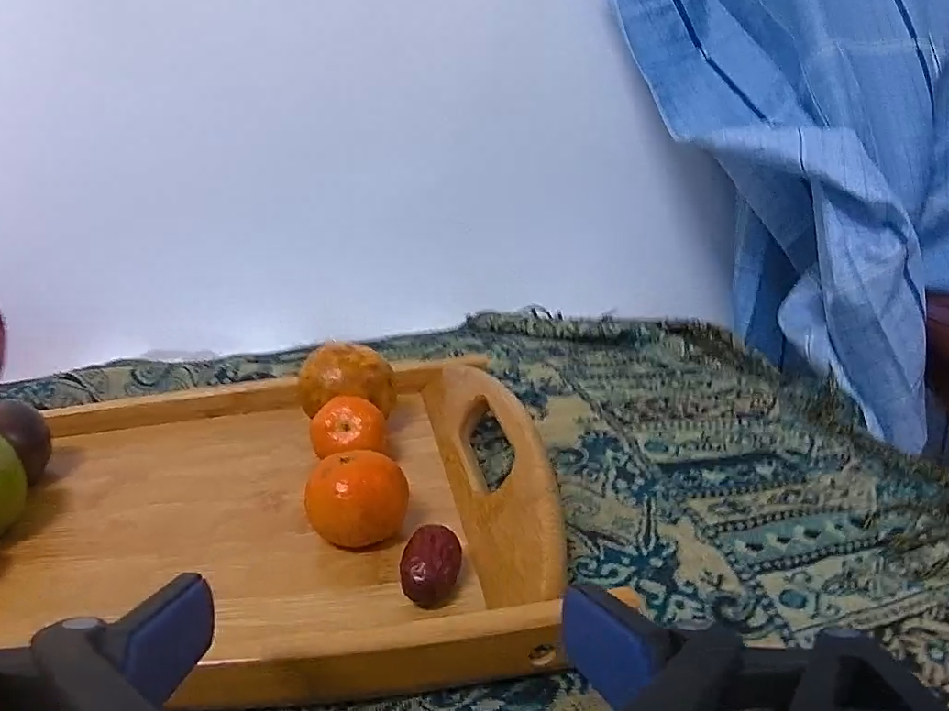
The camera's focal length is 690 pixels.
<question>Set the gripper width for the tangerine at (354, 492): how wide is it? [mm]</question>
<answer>41</answer>
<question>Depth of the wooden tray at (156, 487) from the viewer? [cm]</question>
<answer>33.5</answer>
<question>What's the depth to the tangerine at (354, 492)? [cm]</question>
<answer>25.7</answer>
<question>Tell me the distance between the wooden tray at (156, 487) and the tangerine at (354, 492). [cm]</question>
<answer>13.1</answer>
